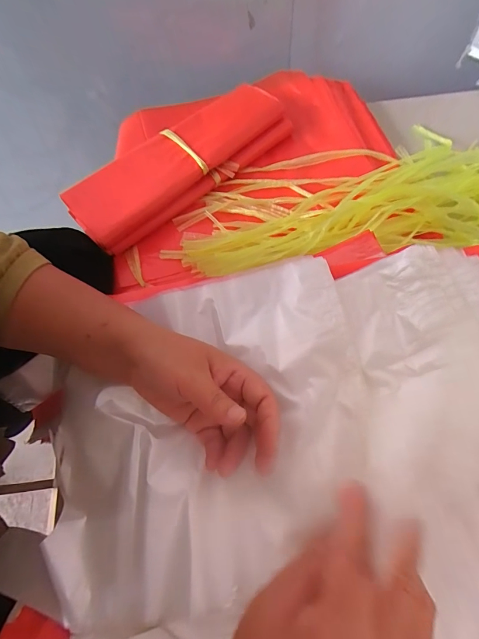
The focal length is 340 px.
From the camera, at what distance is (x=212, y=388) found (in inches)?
10.49

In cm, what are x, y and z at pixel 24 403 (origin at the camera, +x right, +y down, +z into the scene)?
(-26.8, 10.5, 42.8)

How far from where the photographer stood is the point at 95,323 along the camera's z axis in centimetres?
31.0

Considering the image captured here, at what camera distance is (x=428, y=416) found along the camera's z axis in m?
0.273

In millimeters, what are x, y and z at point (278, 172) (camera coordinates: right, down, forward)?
(62, -235, 547)

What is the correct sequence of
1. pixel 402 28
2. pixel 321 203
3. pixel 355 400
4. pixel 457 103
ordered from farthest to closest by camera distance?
pixel 402 28 → pixel 457 103 → pixel 321 203 → pixel 355 400

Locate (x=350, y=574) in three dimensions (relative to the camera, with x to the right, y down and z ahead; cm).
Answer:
(5.5, 12.6, 16.9)

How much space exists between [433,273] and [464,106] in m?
0.564

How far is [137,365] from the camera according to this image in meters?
0.296

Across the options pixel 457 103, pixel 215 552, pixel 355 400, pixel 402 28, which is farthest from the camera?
pixel 402 28

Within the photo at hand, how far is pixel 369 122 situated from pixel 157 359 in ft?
1.979

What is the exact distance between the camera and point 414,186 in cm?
46.6

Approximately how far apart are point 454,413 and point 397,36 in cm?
86.4

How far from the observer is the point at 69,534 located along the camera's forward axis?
298mm

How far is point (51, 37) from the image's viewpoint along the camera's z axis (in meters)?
0.746

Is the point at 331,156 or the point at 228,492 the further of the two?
the point at 331,156

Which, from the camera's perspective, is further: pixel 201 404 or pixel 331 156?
pixel 331 156

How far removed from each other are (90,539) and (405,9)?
1.040 m

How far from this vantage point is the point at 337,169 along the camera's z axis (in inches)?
20.20

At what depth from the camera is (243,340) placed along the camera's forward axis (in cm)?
33.2

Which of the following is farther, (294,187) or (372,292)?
(294,187)

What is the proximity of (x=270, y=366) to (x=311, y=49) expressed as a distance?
0.744 meters

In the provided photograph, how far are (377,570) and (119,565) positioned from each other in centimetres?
20.1
